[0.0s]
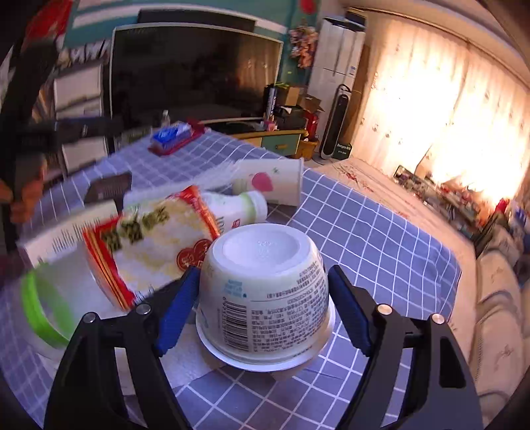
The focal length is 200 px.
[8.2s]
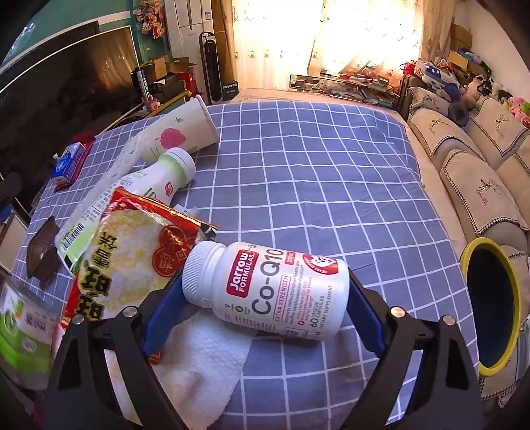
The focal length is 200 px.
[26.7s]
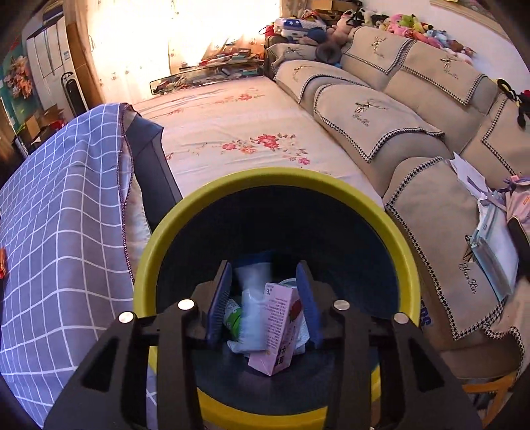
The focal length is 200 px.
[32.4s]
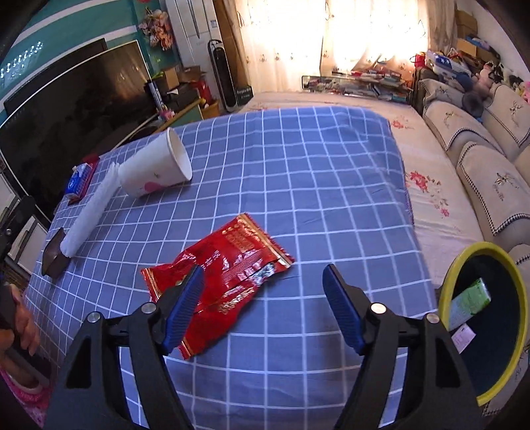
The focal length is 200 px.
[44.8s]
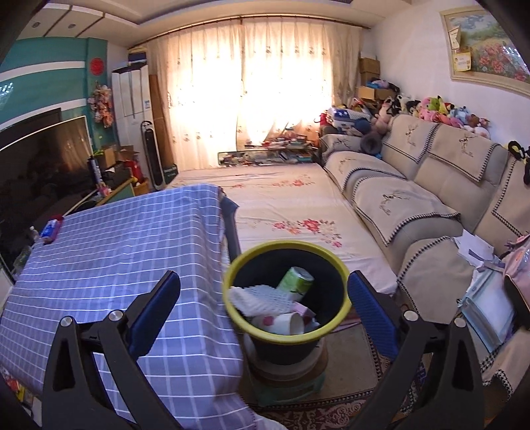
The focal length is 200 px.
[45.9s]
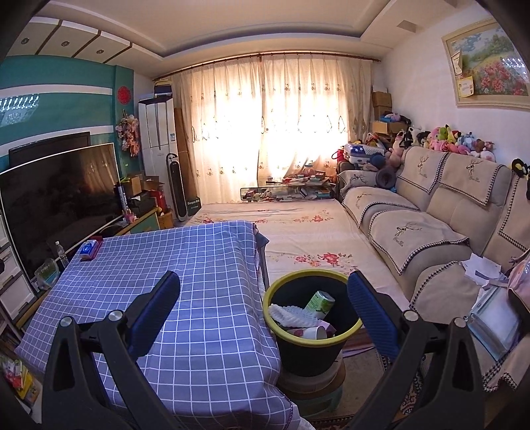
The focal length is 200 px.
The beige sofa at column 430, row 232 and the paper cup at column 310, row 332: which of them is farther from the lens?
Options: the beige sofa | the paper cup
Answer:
the beige sofa
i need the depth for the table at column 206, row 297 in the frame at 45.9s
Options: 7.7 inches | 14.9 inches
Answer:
14.9 inches
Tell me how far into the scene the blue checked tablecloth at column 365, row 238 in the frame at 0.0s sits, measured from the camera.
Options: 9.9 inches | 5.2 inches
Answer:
9.9 inches
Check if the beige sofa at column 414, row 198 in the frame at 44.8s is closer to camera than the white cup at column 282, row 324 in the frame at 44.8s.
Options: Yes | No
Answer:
No
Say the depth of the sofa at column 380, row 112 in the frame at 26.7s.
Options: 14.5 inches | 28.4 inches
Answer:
28.4 inches
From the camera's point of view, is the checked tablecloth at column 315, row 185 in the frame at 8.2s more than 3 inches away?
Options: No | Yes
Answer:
Yes
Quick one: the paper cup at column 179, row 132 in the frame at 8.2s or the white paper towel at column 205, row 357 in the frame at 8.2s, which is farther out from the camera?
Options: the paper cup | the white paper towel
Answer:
the paper cup
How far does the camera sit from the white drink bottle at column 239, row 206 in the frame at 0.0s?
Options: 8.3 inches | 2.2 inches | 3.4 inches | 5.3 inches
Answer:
8.3 inches
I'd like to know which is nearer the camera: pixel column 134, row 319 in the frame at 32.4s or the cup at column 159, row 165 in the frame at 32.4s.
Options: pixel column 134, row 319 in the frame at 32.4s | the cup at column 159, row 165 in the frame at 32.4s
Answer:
pixel column 134, row 319 in the frame at 32.4s
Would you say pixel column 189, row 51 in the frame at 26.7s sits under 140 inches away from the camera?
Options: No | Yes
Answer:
Yes
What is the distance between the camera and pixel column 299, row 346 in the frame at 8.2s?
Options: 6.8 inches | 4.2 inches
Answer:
4.2 inches
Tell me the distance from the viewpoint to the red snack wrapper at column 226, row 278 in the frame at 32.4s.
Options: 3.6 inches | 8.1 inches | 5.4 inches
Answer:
5.4 inches
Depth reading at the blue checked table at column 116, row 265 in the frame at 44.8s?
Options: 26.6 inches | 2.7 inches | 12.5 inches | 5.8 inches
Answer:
12.5 inches
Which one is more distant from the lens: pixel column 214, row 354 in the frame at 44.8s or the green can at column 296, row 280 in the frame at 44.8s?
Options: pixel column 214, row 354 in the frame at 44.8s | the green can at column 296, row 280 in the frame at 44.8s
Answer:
the green can at column 296, row 280 in the frame at 44.8s
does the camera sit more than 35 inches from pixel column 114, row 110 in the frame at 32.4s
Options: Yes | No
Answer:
Yes
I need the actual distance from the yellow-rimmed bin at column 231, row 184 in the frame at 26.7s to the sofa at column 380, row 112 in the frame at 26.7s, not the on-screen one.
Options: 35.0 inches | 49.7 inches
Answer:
35.0 inches
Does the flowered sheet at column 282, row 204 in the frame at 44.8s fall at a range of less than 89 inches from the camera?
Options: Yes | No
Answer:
Yes
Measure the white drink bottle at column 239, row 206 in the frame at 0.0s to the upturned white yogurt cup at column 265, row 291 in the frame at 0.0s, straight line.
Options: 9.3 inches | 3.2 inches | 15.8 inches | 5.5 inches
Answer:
5.5 inches
